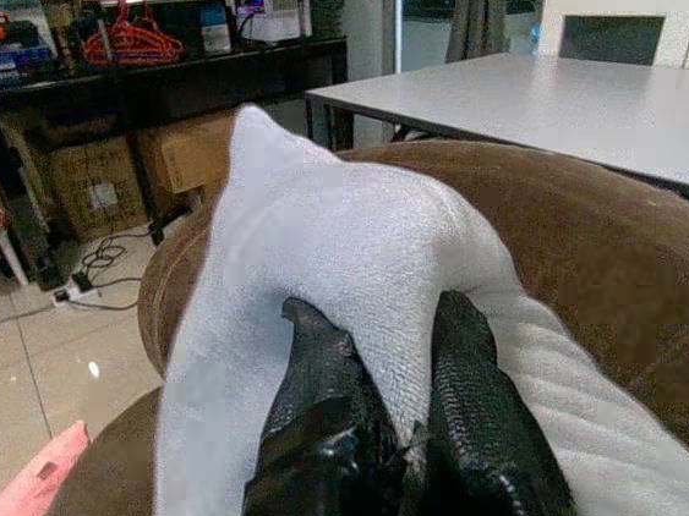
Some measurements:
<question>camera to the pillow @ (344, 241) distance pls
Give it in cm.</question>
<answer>8.1 centimeters from the camera.</answer>
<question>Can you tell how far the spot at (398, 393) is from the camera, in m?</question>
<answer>About 0.063 meters.</answer>
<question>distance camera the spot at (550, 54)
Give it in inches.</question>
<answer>About 50.4 inches.</answer>
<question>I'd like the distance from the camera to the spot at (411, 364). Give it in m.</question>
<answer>Somewhere near 0.065 meters.</answer>
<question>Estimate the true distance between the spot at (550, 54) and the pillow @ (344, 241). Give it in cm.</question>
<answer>Roughly 141.0 centimeters in a straight line.</answer>
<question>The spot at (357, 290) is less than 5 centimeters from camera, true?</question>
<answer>No.</answer>
